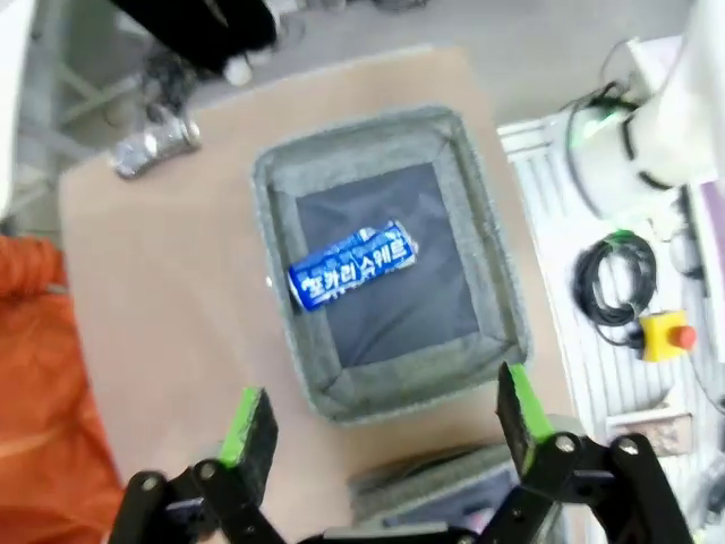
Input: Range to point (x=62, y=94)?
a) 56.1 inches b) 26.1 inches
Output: a)
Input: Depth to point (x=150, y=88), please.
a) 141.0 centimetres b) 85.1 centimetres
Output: a)
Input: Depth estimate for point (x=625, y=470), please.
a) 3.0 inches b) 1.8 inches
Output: a)
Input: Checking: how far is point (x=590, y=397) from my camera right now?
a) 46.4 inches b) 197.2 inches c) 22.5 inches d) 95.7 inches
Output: c)
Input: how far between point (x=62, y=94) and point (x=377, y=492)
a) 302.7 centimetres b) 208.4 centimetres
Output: b)
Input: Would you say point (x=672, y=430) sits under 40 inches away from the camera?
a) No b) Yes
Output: b)
